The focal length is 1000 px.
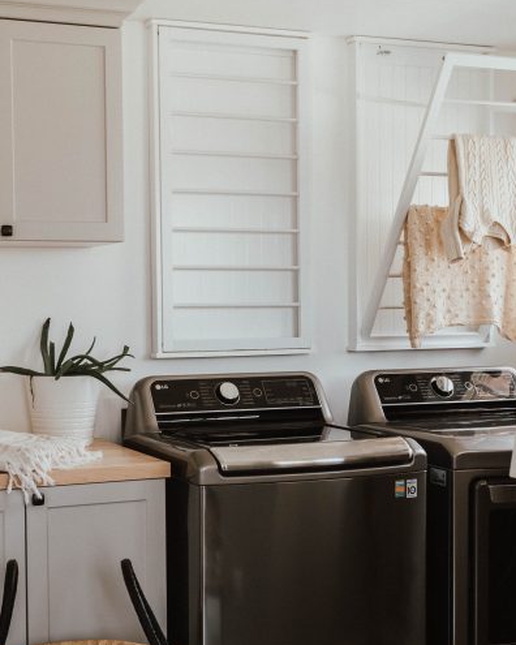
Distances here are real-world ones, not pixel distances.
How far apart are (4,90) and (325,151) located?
4.21 ft

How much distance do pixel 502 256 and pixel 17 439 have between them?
5.99 feet

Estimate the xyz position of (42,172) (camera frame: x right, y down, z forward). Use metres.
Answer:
(-0.64, -0.45, 2.94)

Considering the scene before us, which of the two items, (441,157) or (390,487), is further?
(441,157)

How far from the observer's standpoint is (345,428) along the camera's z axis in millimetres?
3405

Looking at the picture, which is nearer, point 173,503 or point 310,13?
point 173,503

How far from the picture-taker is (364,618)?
2831mm

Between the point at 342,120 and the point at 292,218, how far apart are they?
16.7 inches

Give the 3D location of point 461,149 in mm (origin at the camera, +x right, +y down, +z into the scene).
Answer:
(679, -581, 3418)

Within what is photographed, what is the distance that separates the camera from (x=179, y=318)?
3.44 m

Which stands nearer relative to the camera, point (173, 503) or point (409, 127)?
point (173, 503)

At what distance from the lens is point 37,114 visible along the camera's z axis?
9.59ft

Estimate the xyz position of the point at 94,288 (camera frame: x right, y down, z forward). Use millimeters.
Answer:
(-546, -113, 3321)

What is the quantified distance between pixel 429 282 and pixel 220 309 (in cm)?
73

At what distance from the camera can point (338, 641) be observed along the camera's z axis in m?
2.80

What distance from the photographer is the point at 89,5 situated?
2.96m

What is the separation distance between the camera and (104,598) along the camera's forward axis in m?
2.69

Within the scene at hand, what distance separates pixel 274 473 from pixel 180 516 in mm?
291

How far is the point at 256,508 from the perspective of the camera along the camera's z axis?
2.69 metres

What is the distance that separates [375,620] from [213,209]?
147cm

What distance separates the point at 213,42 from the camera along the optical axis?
3.46m
